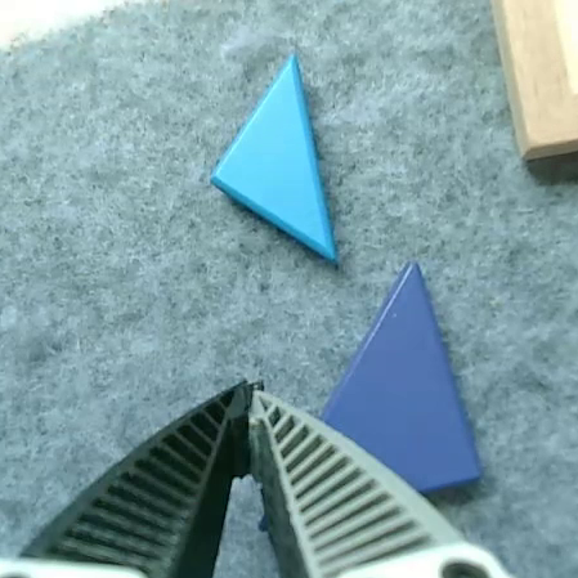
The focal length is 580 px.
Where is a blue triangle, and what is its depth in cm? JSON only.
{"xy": [267, 170], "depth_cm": 12.8}
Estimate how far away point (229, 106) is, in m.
0.141
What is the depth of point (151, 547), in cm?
8.1
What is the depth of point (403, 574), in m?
0.071
